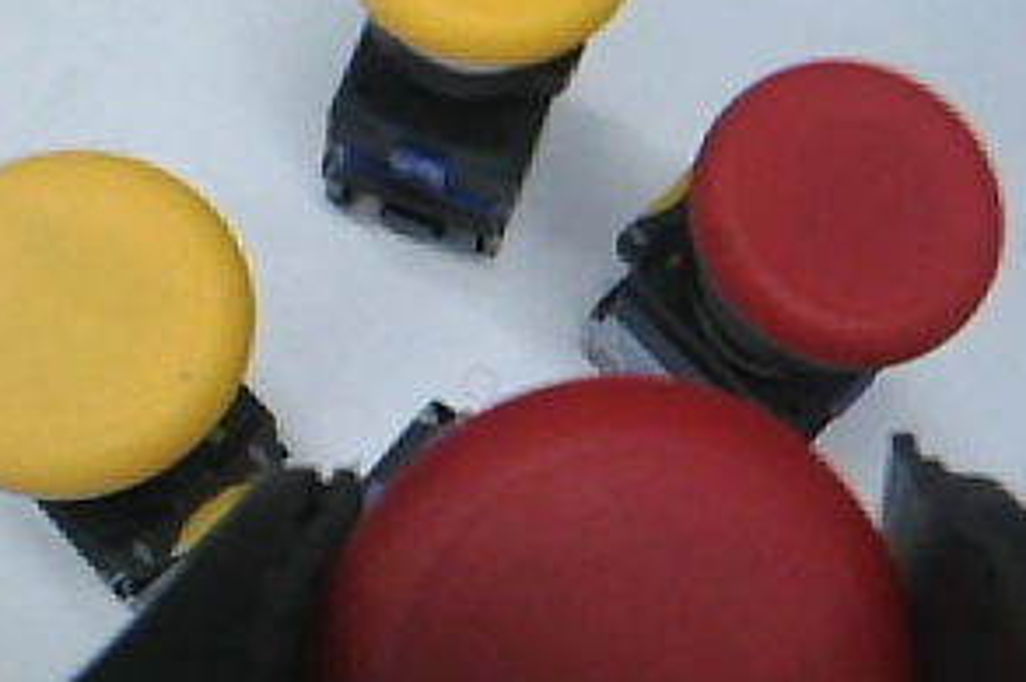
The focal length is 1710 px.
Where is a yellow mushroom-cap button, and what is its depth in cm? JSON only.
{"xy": [68, 306], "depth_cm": 18.5}
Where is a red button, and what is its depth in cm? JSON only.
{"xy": [621, 645], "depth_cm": 10.4}
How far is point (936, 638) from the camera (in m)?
0.11
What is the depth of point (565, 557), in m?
0.11
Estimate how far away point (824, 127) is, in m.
0.21
